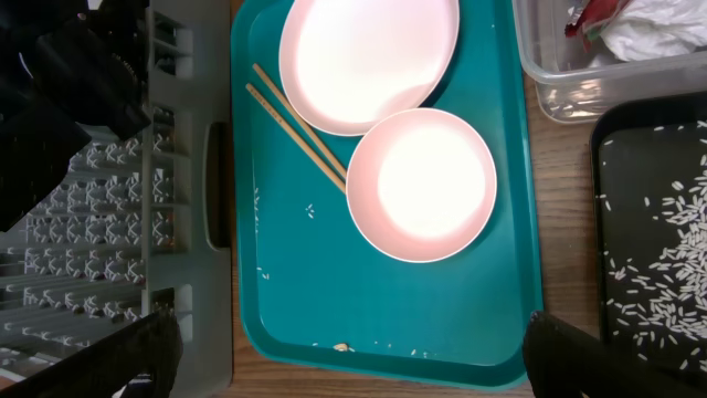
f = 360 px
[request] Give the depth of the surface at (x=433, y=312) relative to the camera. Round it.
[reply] 32 cm, roughly.
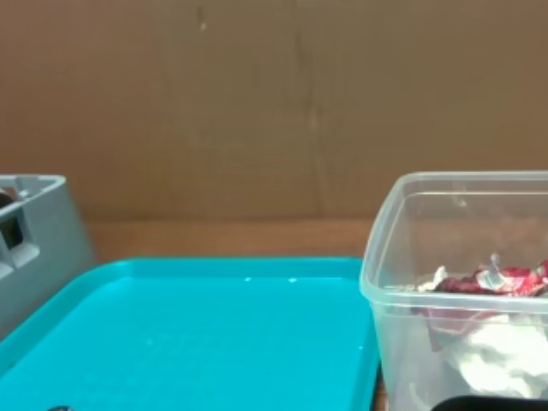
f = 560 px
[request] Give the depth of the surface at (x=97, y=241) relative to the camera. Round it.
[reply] 69 cm, roughly.
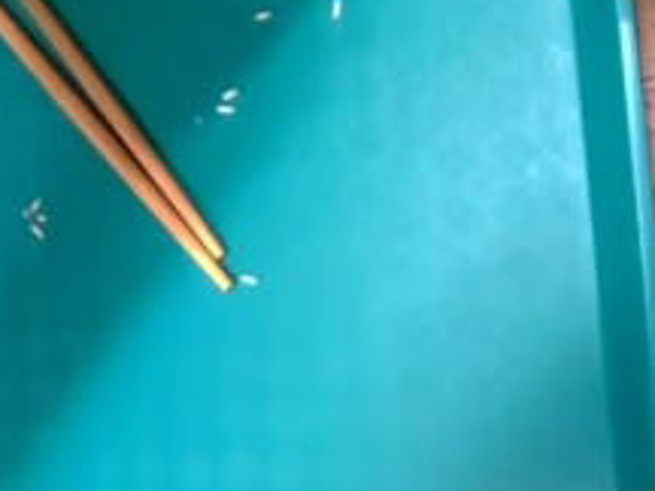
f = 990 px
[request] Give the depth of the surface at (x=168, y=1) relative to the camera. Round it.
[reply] 35 cm, roughly.
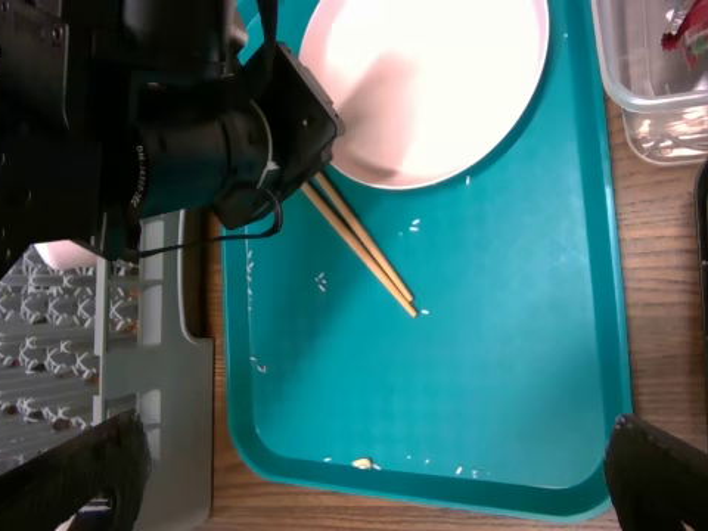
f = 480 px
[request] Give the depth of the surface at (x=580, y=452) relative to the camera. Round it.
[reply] 28 cm, roughly.
